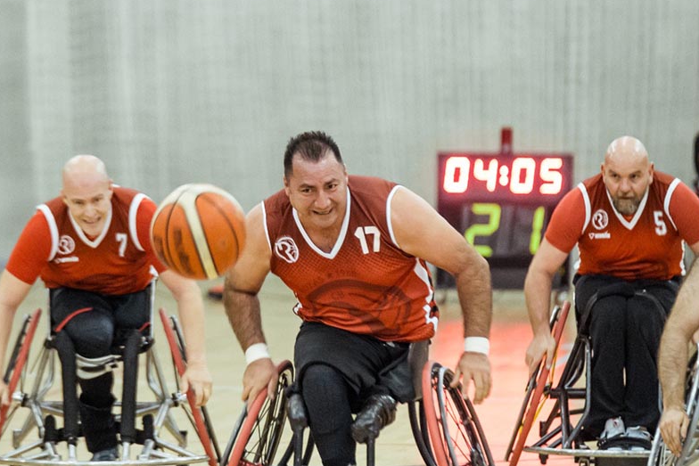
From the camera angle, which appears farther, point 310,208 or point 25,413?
point 25,413

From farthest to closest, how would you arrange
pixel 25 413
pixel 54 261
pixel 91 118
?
pixel 91 118 > pixel 25 413 > pixel 54 261

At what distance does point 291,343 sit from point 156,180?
891cm

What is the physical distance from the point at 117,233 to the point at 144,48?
17868 mm

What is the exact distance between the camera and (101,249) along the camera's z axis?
12.0 metres

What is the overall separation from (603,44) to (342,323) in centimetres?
2001

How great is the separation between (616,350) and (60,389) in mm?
6236

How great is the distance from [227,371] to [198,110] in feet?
37.6

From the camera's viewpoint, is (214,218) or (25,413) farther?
(25,413)

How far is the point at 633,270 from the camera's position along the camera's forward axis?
12.5m

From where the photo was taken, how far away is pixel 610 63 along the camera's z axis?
2878 centimetres

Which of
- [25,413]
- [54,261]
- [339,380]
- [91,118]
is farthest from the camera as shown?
[91,118]

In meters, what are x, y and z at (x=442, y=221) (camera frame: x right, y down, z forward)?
(0.26, -0.03, 8.96)

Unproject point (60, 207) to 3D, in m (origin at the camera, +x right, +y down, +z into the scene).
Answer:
(-1.09, -0.10, 11.89)

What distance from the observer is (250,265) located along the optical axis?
910 centimetres

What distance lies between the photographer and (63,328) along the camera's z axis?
11.9 m

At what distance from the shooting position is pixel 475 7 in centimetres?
2931

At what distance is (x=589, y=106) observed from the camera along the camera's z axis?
28821 millimetres

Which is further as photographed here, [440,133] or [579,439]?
[440,133]

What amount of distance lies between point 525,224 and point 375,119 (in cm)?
530

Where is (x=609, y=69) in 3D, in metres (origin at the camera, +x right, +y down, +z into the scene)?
(2.36, -1.48, 28.78)

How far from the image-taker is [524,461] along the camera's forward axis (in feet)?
43.0

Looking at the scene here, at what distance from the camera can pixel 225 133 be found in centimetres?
3024
